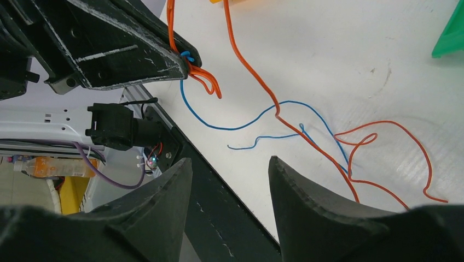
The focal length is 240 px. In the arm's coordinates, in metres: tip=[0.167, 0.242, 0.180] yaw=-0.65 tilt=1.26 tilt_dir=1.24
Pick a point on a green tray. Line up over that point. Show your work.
Green tray: pixel (450, 43)
Spot straight below the gripper: (335, 174)
Error right in the picture ≈ 0.114 m
Error up in the picture ≈ 0.089 m
Picture right, in the arm's axes = (cos(yaw), sin(yaw)) = (cos(-0.65), sin(-0.65)) = (0.796, -0.605)
Picture up, in the arm's axes = (-sin(yaw), cos(yaw)) = (0.605, 0.796)
Move = error right × picture right + error up × picture up = 0.114 × (0.796, -0.605) + 0.089 × (0.605, 0.796) = (0.145, 0.002) m
Goal = tip + move = (0.167, 0.242) + (0.145, 0.002) = (0.312, 0.244) m
Length of the move = √(0.145² + 0.002²) = 0.145 m
Lined up already (within 0.02 m)? 0.145 ≥ 0.02, so no
